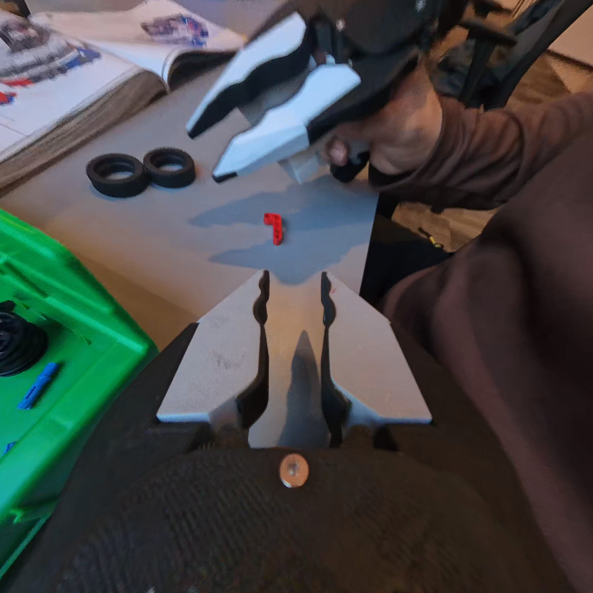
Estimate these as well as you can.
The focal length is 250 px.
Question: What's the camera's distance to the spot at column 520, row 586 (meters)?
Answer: 0.037 meters.

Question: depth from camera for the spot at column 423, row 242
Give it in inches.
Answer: 15.1 inches.

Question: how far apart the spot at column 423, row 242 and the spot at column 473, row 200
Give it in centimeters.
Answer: 10.7 centimeters.

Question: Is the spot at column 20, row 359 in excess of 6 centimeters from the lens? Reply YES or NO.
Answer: YES.

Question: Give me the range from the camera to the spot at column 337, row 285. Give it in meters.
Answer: 0.117 meters.

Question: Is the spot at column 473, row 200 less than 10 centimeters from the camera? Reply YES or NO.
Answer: NO.

